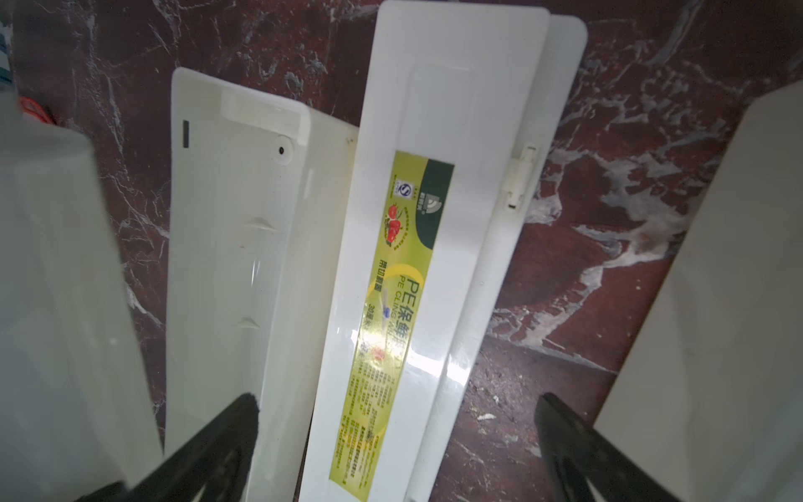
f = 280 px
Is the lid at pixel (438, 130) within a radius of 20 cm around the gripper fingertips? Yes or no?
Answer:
Yes
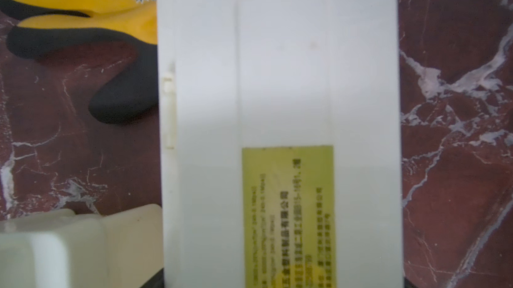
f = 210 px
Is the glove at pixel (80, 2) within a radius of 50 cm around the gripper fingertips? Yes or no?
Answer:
Yes
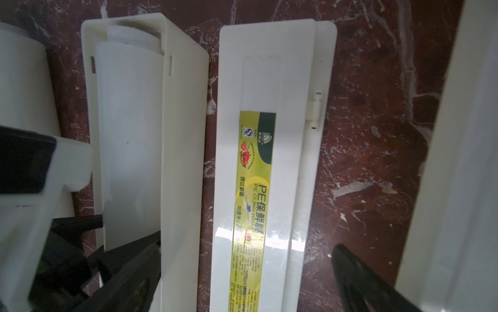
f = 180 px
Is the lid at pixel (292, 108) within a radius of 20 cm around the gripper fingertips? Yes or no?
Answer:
Yes
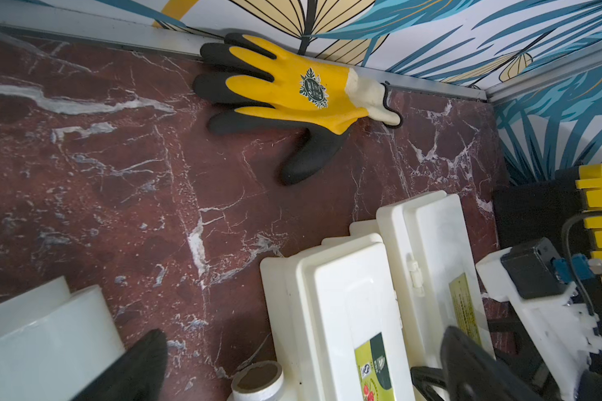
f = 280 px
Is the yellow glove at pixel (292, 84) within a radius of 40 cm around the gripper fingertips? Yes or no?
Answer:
Yes
